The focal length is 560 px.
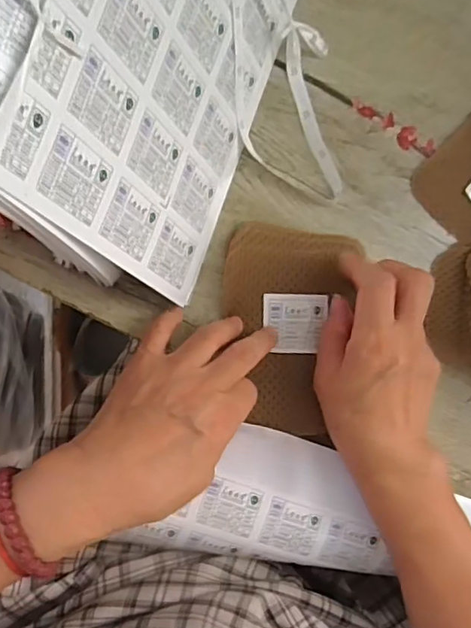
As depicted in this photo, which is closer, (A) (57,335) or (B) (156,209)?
(B) (156,209)

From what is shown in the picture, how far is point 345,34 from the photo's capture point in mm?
436

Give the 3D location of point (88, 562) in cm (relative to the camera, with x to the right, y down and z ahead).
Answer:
(-10.5, 17.9, 37.3)

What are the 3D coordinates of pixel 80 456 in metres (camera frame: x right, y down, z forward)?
(-0.082, 0.077, 0.286)

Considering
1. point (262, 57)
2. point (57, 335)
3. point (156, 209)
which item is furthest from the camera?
point (57, 335)

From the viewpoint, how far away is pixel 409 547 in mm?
340

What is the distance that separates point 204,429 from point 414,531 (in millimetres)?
154

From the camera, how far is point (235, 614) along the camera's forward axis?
324 millimetres

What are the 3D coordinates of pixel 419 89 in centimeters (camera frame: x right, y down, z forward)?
(13.2, -15.4, 43.7)

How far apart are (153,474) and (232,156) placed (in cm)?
22.5

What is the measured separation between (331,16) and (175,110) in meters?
0.16

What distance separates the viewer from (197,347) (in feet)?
1.10

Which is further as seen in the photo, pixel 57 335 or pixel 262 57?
pixel 57 335

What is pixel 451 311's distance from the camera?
405 millimetres

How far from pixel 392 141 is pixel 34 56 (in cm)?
26.2

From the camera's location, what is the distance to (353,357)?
34.4cm

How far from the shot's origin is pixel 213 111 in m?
0.38

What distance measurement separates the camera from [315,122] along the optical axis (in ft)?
1.37

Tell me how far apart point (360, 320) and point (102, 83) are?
0.19m

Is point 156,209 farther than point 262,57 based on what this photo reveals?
No

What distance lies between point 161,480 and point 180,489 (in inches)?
0.50

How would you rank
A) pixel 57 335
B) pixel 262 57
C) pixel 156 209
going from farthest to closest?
pixel 57 335 > pixel 262 57 > pixel 156 209

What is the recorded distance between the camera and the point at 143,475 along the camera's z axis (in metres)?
0.28
